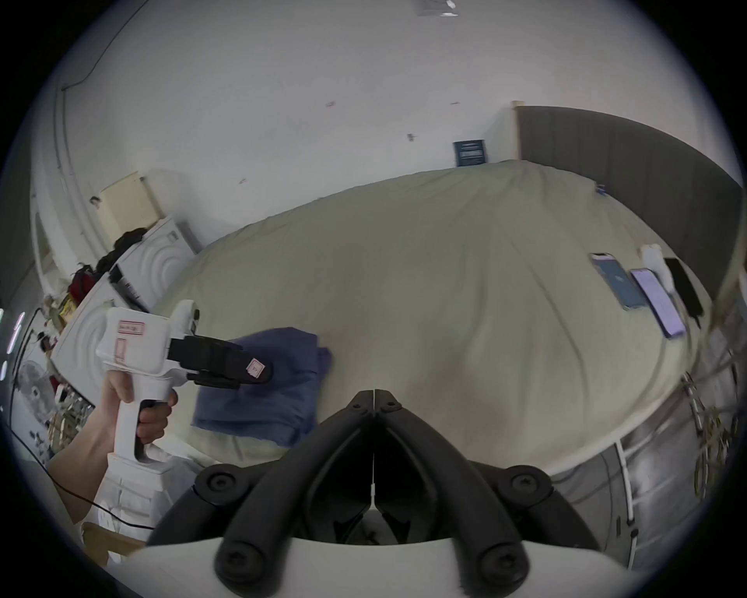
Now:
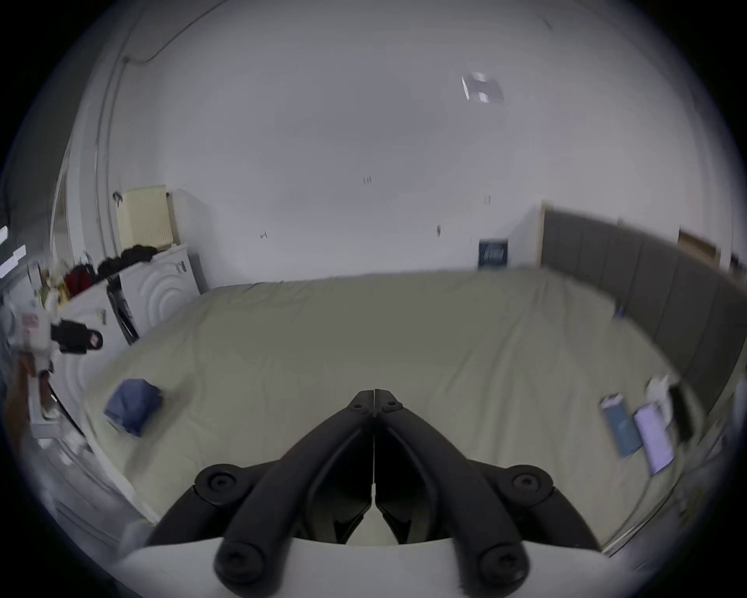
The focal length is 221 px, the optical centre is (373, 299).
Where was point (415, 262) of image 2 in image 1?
[393, 171]
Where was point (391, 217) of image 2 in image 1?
[361, 132]
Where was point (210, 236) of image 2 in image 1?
[191, 200]
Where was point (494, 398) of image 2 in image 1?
[475, 255]
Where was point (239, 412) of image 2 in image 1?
[240, 318]
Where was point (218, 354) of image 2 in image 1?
[218, 286]
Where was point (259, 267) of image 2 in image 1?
[244, 212]
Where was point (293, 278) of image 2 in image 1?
[279, 213]
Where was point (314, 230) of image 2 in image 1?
[288, 162]
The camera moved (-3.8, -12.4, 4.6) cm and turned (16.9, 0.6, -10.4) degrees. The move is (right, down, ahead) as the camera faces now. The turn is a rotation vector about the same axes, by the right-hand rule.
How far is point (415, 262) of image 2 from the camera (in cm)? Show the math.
Same point in image 1: (393, 171)
Lens distortion: too large to triangulate
Estimated depth ≈ 117.1 cm
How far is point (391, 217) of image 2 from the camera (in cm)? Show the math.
Same point in image 1: (361, 132)
Lens distortion: too large to triangulate
Estimated depth ≈ 108.8 cm
